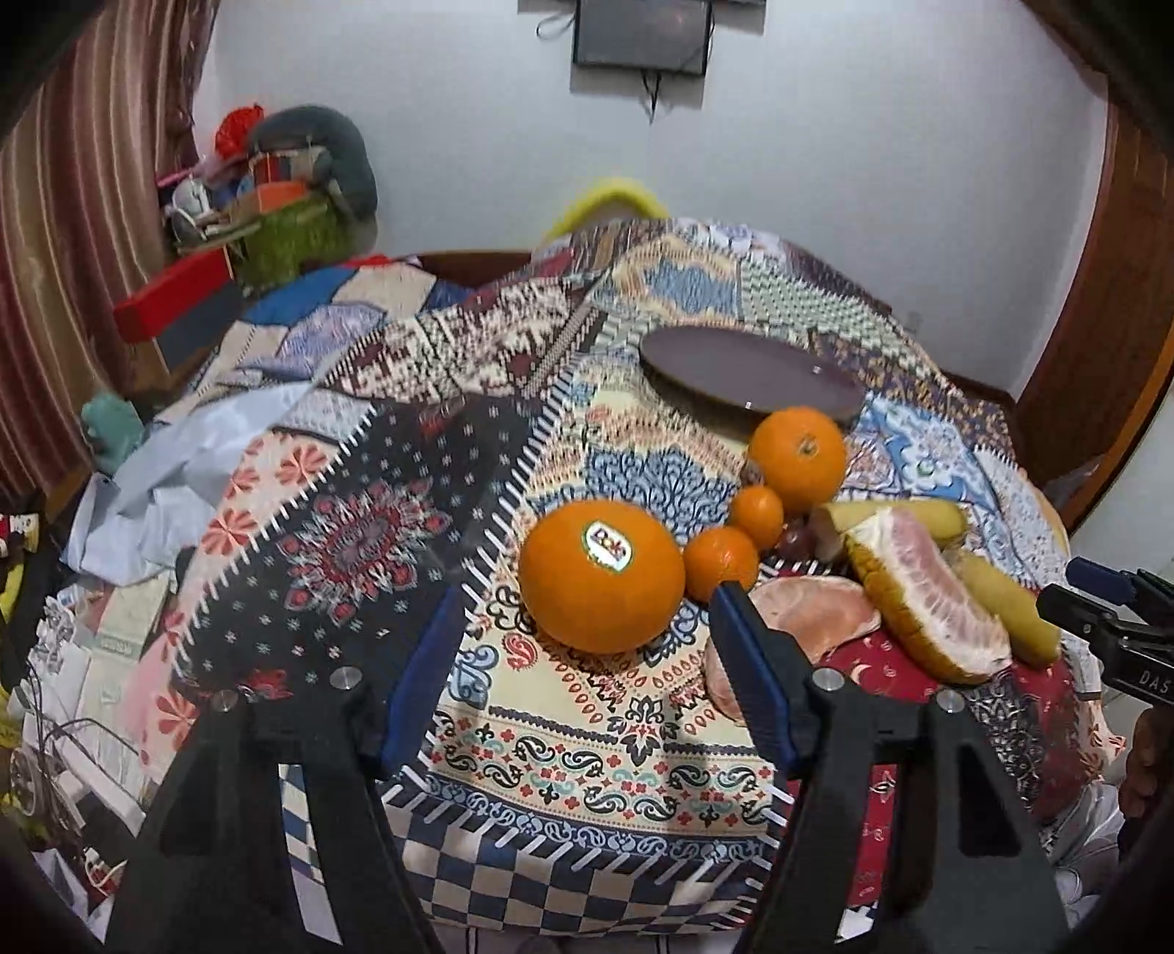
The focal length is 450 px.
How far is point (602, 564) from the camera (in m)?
0.151
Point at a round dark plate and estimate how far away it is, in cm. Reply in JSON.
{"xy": [739, 369], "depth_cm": 35.8}
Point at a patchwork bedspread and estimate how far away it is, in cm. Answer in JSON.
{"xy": [577, 793], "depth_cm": 12.8}
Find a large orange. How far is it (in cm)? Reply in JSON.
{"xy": [601, 568], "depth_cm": 15.0}
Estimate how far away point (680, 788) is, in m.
0.130
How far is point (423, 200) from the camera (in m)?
1.296
